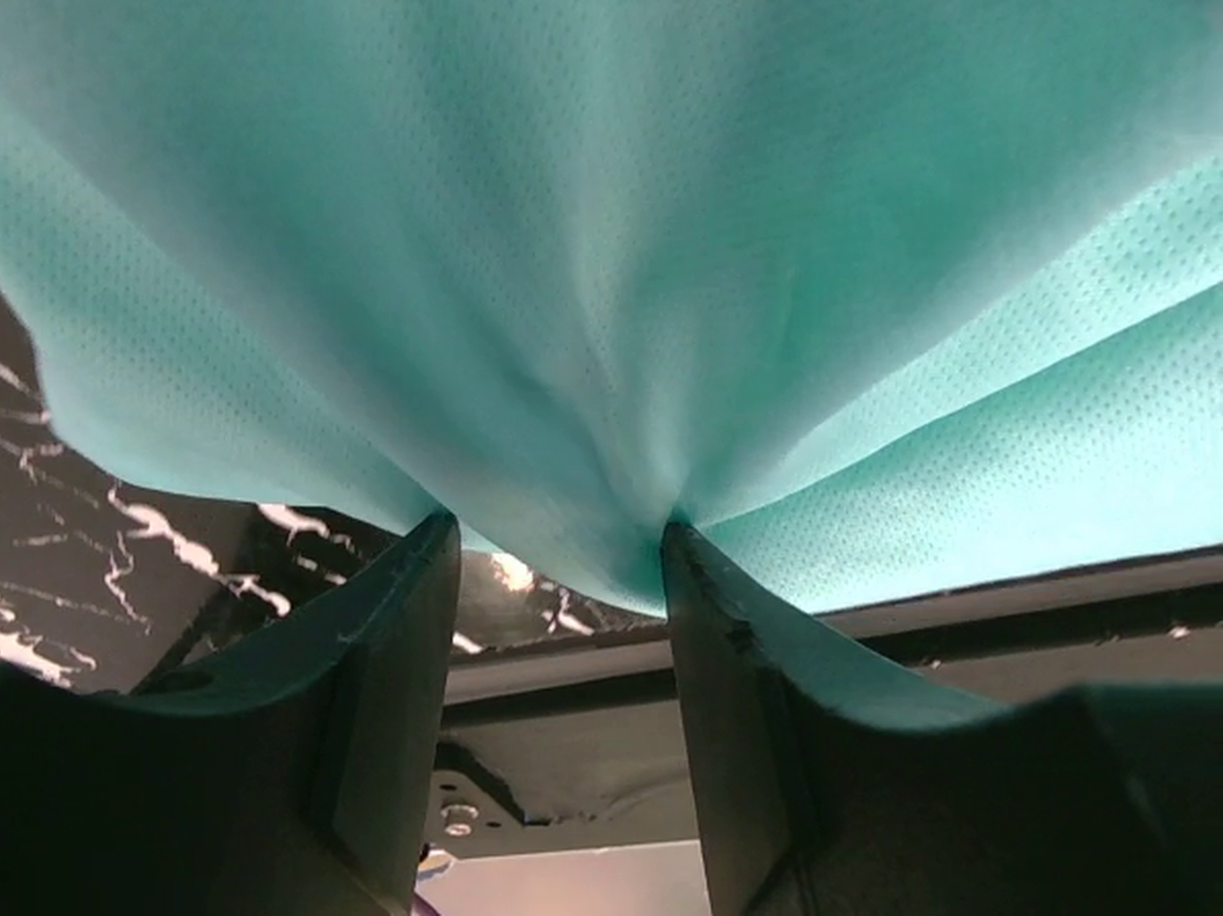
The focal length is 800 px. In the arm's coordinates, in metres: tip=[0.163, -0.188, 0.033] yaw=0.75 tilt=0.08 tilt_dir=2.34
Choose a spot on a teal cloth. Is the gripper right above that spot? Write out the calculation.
Teal cloth: at (806, 244)
Spot straight below the gripper: (560, 522)
Error right in the image ≈ 0.038 m
Error up in the image ≈ 0.054 m
Image right, in the arm's axes = (cos(yaw), sin(yaw)) = (cos(0.75), sin(0.75)) = (0.732, 0.682)
Image up, in the arm's axes = (-sin(yaw), cos(yaw)) = (-0.682, 0.732)
Move = error right * image right + error up * image up = 0.038 * (0.732, 0.682) + 0.054 * (-0.682, 0.732) = (-0.009, 0.065) m
New position = tip + move = (0.163, -0.188) + (-0.009, 0.065) = (0.154, -0.123) m
Length of the move = sqrt((-0.009)^2 + 0.065^2) = 0.066 m
Lined up (within 0.02 m)? 0.066 >= 0.02, so no
